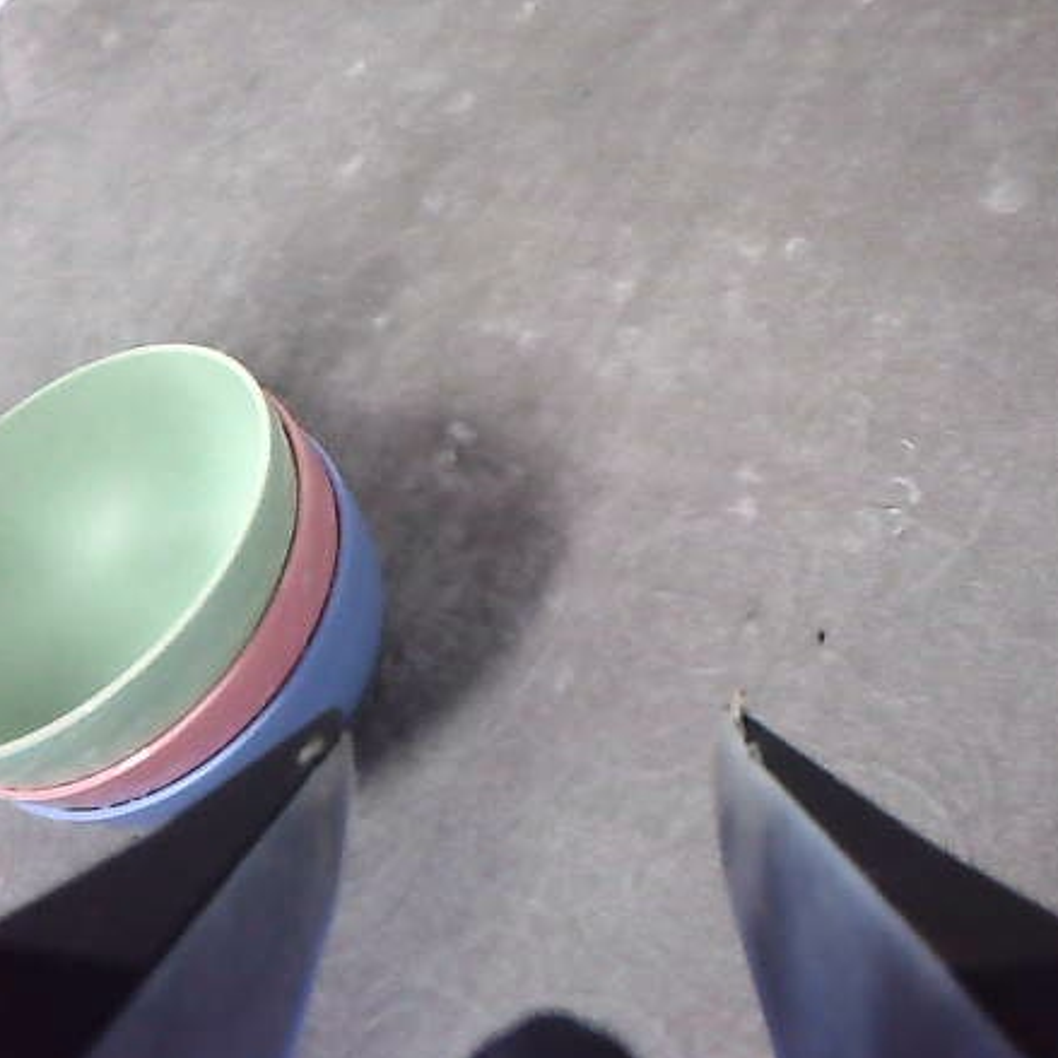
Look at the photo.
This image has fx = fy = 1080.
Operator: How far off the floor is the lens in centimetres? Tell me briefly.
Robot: The lens's height over the floor is 32.0 cm.
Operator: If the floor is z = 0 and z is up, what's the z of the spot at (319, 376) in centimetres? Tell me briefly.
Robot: The spot at (319, 376) is 0.0 cm above the floor.
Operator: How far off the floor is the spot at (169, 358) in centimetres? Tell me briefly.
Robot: The spot at (169, 358) is 10.7 cm above the floor.
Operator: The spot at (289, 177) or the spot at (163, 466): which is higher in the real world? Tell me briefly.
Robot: The one that's higher is the spot at (163, 466).
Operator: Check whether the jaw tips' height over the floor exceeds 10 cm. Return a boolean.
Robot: true
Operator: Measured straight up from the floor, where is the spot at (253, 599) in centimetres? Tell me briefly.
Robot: Measured up from the floor, the spot at (253, 599) is at 10.3 cm.
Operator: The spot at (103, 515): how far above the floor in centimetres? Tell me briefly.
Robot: The spot at (103, 515) is 6.5 cm above the floor.
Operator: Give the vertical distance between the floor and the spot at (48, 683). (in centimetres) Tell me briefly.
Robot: Measured up from the floor, the spot at (48, 683) is at 5.4 cm.
